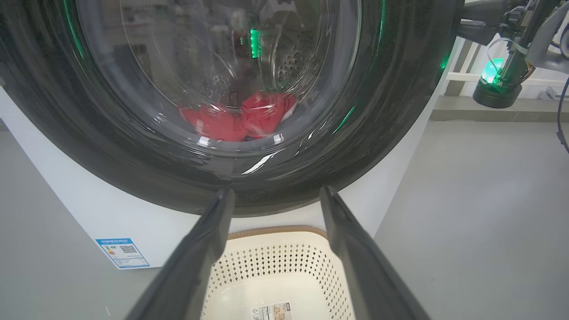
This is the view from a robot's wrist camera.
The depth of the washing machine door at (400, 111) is 26 cm.
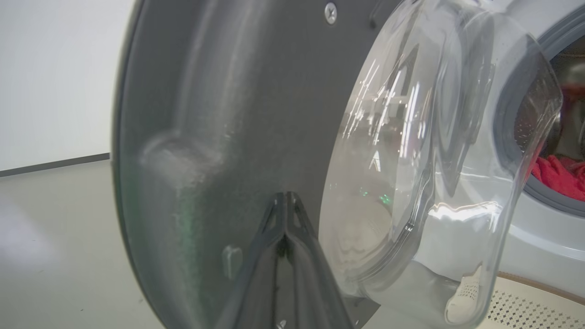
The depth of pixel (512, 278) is 44 cm.
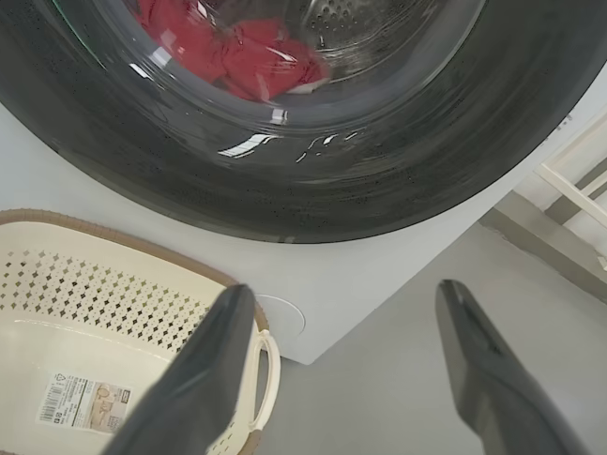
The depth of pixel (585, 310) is 148 cm.
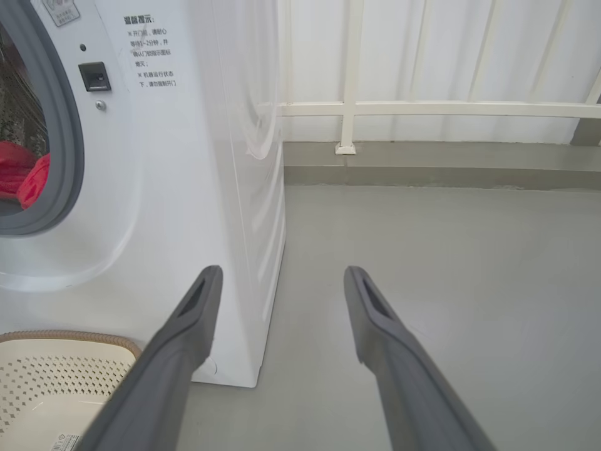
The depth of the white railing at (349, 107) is 110 cm.
